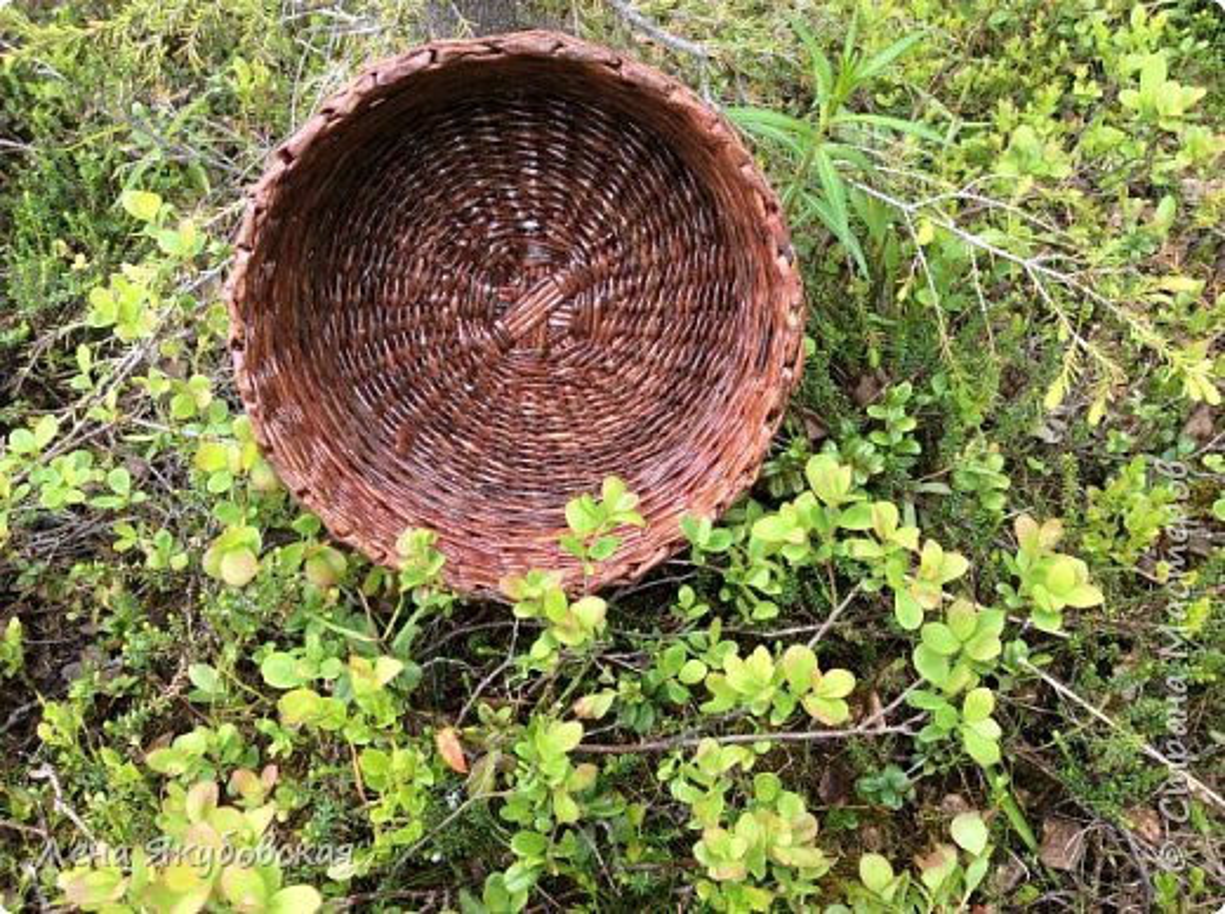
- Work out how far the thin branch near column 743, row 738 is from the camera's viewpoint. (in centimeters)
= 74
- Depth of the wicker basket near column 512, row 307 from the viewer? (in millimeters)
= 947
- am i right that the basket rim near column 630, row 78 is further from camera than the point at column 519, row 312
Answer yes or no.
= no
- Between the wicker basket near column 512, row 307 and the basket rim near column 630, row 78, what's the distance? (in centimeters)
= 20
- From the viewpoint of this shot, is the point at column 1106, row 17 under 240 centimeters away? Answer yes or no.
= yes
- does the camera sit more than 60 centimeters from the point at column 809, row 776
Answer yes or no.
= yes
